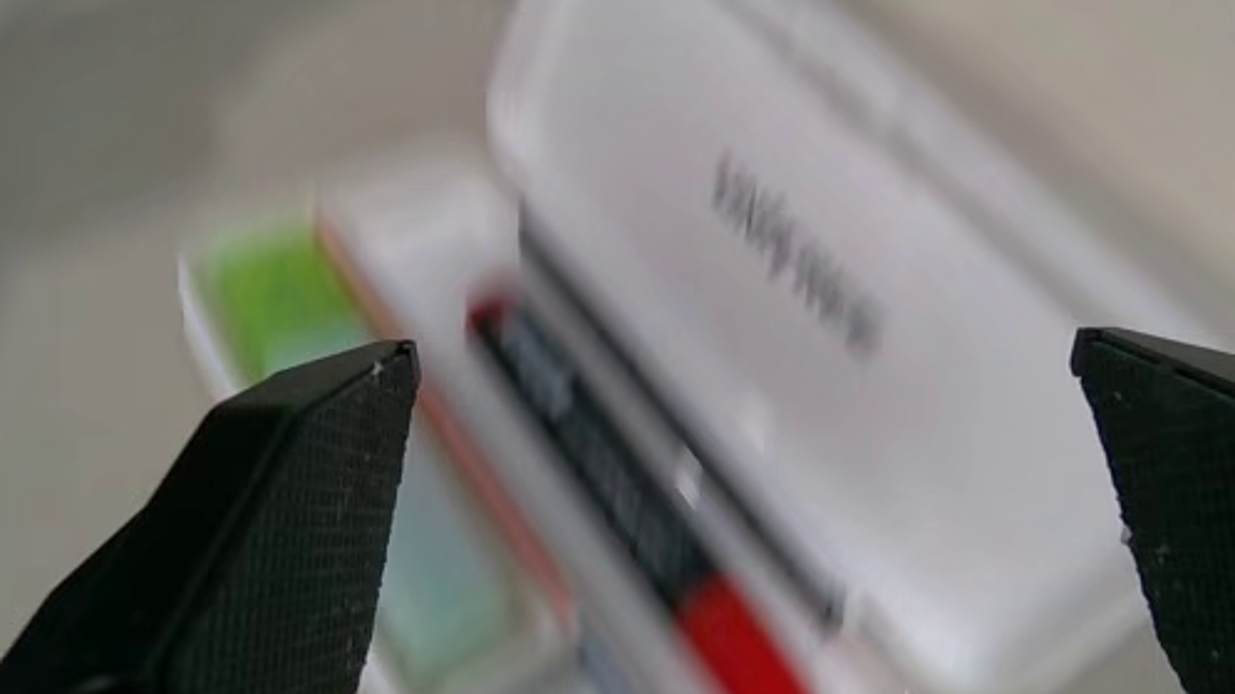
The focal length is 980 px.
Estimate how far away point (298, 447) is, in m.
0.073
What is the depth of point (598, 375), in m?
0.236
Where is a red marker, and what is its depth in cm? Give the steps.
Pixel: (680, 573)
Edges: (618, 538), (673, 499)
Size in pixels = √((673 − 618)² + (538 − 499)²) = 67 px
Actual size ≈ 1.5 cm
Depth = focal length × actual size / size in pixels = 980 × 1.5 / 67 = 21.9 cm
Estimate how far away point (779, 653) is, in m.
0.202
